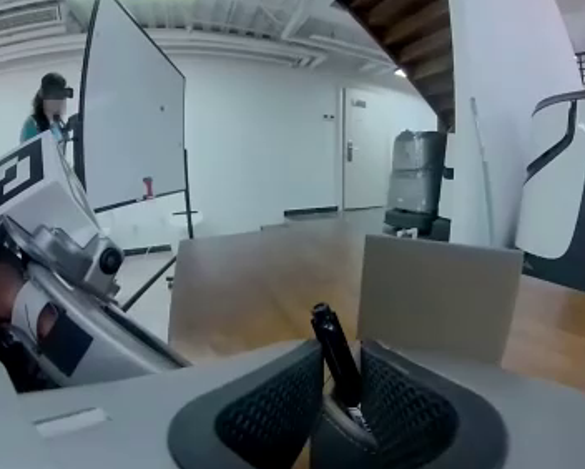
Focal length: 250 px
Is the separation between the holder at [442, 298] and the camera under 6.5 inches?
yes
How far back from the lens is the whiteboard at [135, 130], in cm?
Close to 112.1 centimeters.
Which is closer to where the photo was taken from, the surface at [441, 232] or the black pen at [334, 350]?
It looks like the black pen at [334, 350] is nearer.
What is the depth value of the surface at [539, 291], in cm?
About 30.4 centimeters from the camera.
